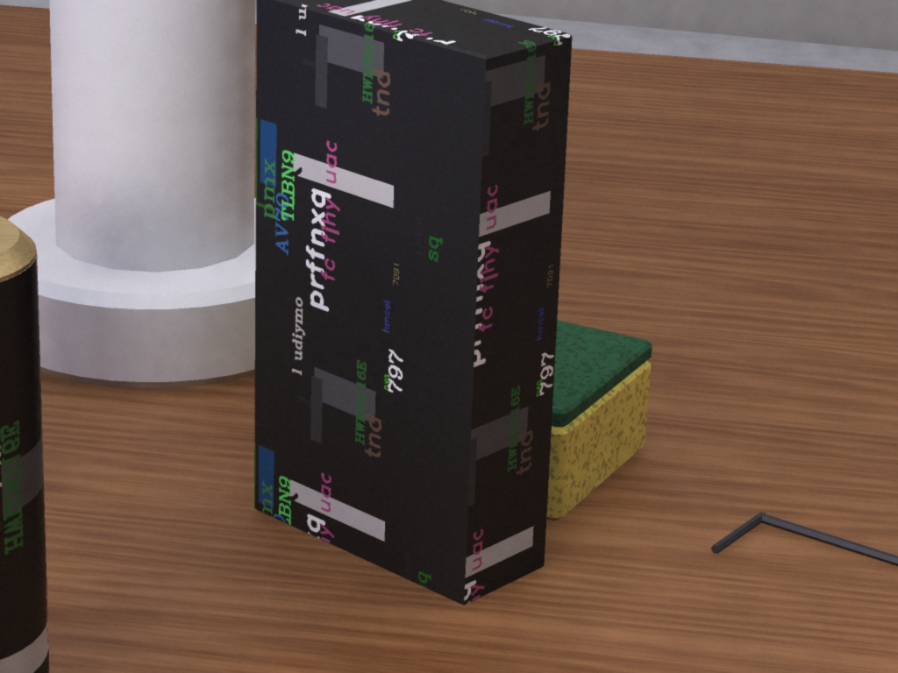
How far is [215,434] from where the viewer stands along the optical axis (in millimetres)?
842

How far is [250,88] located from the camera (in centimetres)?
88.7

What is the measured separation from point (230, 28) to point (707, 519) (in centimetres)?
23.7

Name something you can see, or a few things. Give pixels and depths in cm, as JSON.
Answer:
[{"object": "box", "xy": [409, 282], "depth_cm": 71.5}]

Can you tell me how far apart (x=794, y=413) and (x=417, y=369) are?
0.200 metres

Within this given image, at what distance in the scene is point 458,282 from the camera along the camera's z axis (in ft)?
2.301

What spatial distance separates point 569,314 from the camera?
955 mm

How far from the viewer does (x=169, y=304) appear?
2.828 feet

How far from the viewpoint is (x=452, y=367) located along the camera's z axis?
28.02 inches

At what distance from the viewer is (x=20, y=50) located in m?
1.267

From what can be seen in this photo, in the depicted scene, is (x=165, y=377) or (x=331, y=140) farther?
(x=165, y=377)

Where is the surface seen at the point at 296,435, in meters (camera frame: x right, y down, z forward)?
(-0.046, 0.030, 0.765)

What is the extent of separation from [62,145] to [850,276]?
1.054 feet

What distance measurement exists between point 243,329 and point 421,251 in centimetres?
18.0

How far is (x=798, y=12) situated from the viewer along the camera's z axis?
3.784 metres

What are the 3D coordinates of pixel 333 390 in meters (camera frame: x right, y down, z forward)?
(-0.034, 0.016, 0.749)

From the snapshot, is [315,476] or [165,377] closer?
[315,476]

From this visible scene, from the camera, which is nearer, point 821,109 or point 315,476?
point 315,476
